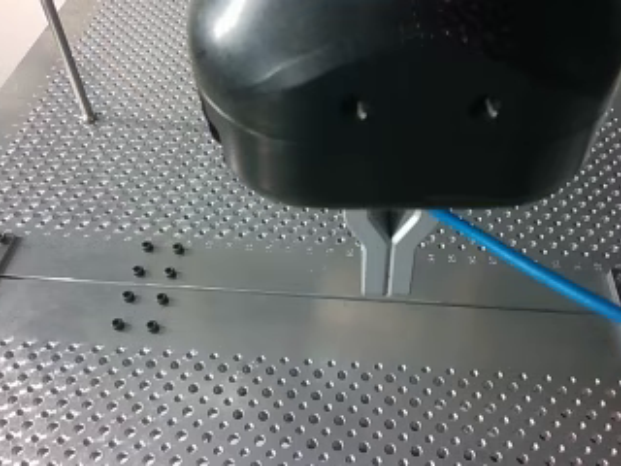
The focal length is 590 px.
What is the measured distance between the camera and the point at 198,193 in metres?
0.637

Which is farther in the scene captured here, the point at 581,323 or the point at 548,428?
the point at 581,323

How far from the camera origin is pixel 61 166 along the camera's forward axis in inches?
26.35

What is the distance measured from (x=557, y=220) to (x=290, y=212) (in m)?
0.278

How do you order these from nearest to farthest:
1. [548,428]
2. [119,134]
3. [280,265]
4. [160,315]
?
1. [548,428]
2. [160,315]
3. [280,265]
4. [119,134]

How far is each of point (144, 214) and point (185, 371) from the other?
0.635ft

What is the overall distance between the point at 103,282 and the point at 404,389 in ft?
0.959

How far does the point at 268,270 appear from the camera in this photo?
563 millimetres

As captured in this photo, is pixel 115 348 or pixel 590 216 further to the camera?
pixel 590 216

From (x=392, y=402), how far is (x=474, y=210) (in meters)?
0.239

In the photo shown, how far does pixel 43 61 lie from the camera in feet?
2.659

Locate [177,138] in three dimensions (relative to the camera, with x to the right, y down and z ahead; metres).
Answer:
(-0.154, -0.109, 0.698)

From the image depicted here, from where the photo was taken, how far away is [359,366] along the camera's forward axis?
49.2cm

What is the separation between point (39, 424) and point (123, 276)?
0.148 meters

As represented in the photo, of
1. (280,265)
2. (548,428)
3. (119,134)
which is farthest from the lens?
(119,134)

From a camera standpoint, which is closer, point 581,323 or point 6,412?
point 6,412

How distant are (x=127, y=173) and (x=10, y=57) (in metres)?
1.379

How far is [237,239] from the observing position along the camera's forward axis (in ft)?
1.937

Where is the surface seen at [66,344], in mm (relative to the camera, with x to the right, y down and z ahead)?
(-207, 95, 514)

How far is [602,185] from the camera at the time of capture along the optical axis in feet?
2.078

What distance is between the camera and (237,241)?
58.9cm

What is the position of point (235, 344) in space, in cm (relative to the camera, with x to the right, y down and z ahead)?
(-6.4, 9.6, 51.0)

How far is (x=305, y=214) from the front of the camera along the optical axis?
0.613 m
